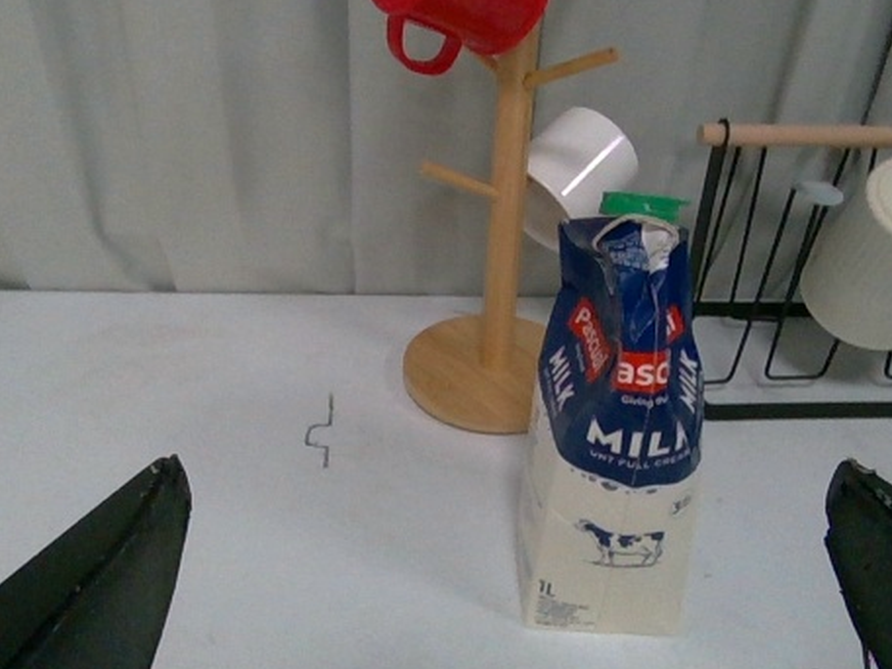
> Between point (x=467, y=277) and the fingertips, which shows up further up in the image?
point (x=467, y=277)
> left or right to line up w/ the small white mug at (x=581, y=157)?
right
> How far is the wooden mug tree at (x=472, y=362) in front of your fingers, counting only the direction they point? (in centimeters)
about 36.5 centimeters
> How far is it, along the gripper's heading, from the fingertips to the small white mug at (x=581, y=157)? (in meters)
about 0.380 meters
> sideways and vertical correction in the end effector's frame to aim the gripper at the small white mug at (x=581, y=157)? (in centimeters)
right by 8.9 centimeters, down by 9.3 centimeters
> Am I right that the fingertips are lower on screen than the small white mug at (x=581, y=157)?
yes
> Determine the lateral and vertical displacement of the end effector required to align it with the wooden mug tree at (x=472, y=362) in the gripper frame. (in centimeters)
right by 2.6 centimeters, down by 23.5 centimeters
